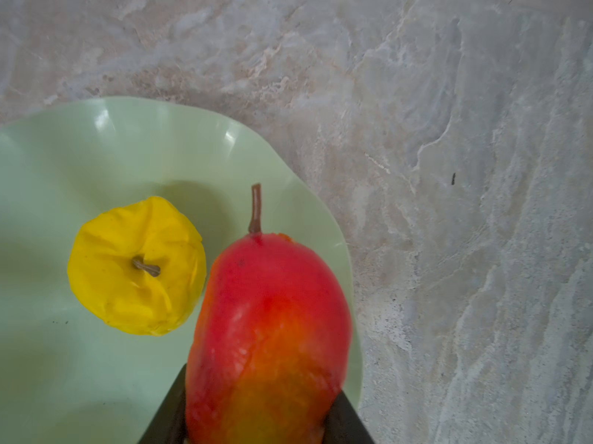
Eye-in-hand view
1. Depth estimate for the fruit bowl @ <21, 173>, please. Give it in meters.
That's 0.114 m.
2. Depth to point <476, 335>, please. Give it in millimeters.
Looks like 213 mm.
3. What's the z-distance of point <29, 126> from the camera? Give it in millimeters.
It's roughly 109 mm from the lens.
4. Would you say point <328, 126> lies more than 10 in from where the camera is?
no
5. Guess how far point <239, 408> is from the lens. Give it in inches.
Somewhere near 2.3 in.
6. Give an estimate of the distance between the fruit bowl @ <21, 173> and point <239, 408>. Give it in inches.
It comes to 6.0 in.
